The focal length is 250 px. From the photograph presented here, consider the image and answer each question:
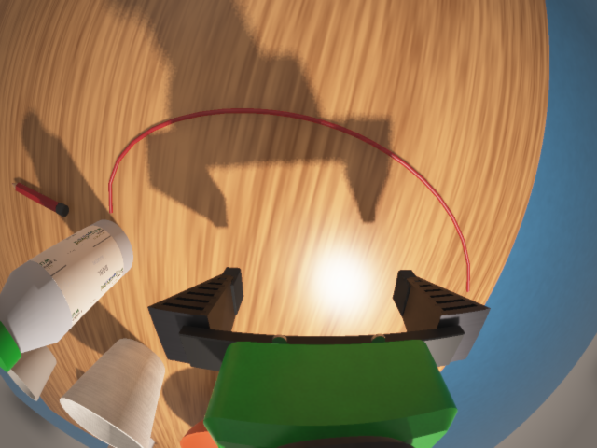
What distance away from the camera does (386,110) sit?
0.475ft

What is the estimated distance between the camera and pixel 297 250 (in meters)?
0.173

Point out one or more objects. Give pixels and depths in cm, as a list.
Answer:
- pencil (42, 200): 14.2 cm
- bottle (60, 287): 9.1 cm
- cup (118, 395): 13.4 cm

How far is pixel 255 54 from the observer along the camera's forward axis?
131mm

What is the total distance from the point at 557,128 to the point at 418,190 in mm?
1380

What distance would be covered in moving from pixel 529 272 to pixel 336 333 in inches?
56.35

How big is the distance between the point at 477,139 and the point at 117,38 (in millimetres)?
282

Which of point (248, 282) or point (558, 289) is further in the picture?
point (558, 289)

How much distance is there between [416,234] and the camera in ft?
0.565

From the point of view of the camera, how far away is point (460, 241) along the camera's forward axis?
6.92 inches

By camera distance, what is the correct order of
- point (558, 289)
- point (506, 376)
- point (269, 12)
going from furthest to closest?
point (506, 376) > point (558, 289) > point (269, 12)

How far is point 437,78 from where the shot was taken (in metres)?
0.137

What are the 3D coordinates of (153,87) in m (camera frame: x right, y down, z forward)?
(-0.098, -0.092, 0.134)

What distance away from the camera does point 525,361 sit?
1.246 meters

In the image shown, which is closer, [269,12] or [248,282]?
[269,12]

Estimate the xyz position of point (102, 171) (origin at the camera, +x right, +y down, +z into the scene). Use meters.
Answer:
(-0.149, -0.040, 0.149)

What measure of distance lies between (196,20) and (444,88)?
17.6cm

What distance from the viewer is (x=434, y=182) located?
16.0 centimetres
